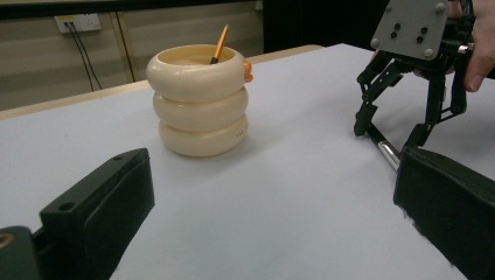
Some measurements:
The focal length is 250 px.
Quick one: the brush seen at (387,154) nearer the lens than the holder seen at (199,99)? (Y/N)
N
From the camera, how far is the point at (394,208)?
22.0 cm
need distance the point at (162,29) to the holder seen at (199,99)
142.3 cm
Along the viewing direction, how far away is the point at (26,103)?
117.8 cm
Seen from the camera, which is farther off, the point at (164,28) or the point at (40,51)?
the point at (164,28)
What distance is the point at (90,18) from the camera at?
118.4 cm
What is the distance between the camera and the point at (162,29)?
144.4 cm
